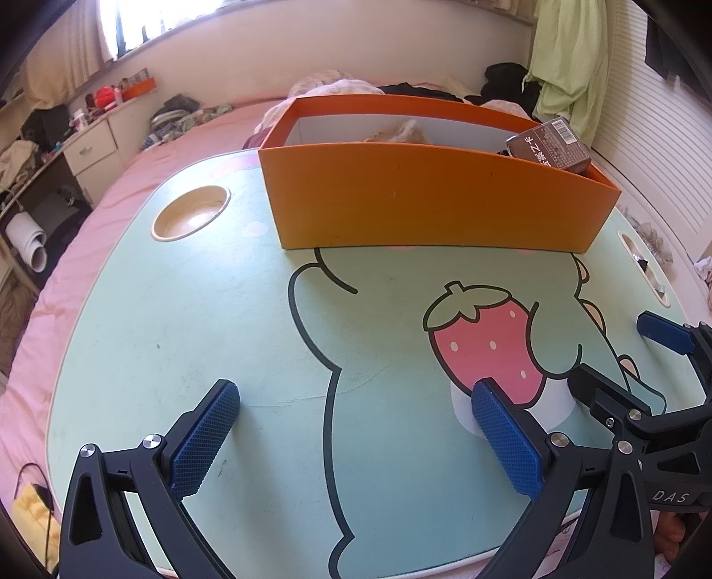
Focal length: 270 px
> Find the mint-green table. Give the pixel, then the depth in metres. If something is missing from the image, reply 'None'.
(178, 339), 0.127 m
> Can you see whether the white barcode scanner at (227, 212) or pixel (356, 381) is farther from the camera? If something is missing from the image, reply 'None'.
None
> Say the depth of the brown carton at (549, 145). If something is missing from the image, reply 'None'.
0.140 m
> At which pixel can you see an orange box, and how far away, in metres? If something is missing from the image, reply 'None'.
(426, 201), 0.137 m
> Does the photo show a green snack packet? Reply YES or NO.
NO
